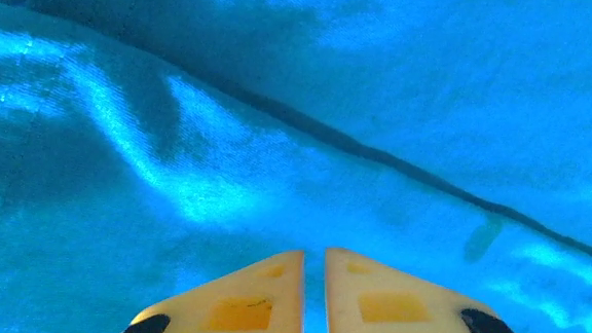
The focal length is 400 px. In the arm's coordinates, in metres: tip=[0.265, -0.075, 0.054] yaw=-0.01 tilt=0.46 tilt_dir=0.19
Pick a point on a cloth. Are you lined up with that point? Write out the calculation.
Cloth: at (236, 70)
Where the gripper would land: (266, 200)
Error right in the picture ≈ -0.005 m
Error up in the picture ≈ 0.040 m
Picture right, in the arm's axes = (cos(yaw), sin(yaw)) = (cos(-0.01), sin(-0.01)) = (1.000, -0.010)
Picture up, in the arm's axes = (-sin(yaw), cos(yaw)) = (0.010, 1.000)
Move = error right × picture right + error up × picture up = -0.005 × (1.000, -0.010) + 0.040 × (0.010, 1.000) = (-0.005, 0.040) m
Goal = tip + move = (0.265, -0.075) + (-0.005, 0.040) = (0.260, -0.035) m
Distance to move = √((-0.005)² + 0.040²) = 0.040 m
Lined up (within 0.02 m)? 0.040 ≥ 0.02, so no
